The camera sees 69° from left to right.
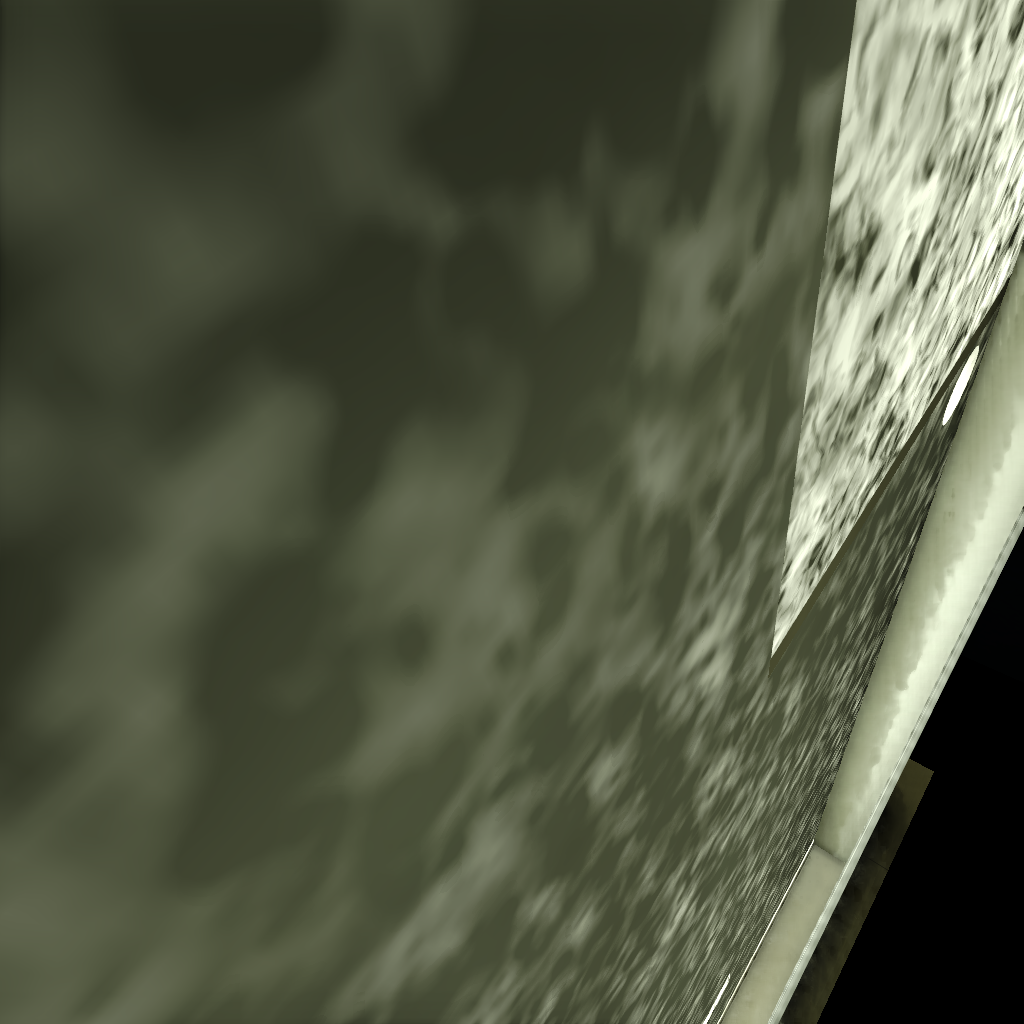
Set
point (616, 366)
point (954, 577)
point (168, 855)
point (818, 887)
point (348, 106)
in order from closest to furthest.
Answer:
point (348, 106) → point (168, 855) → point (616, 366) → point (954, 577) → point (818, 887)

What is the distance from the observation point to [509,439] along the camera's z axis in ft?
0.581

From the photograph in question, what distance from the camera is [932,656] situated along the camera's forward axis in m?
1.272

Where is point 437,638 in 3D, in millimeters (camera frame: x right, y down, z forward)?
(-19, 32, 186)

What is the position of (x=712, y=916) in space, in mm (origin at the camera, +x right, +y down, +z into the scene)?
(244, 492, 901)

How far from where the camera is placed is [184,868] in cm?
14.7

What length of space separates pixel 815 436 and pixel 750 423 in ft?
0.366

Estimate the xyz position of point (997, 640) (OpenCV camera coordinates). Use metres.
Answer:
(1.599, 0.423, 2.438)

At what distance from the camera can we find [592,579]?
24.6cm

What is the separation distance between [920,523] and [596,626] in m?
0.937

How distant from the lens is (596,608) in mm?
258

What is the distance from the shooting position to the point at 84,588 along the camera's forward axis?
108mm

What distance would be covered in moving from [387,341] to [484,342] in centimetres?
2.8

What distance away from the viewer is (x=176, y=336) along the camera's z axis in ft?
0.341

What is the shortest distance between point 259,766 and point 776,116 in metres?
0.225

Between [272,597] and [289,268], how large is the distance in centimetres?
5.9

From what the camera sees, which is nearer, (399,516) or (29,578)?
(29,578)

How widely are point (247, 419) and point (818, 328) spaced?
286 millimetres

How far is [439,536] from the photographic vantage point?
17.0cm

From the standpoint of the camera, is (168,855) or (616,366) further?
(616,366)

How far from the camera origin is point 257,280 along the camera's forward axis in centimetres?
11.0

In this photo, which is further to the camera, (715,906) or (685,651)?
(715,906)

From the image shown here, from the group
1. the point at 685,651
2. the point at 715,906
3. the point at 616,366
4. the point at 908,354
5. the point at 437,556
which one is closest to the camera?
the point at 437,556
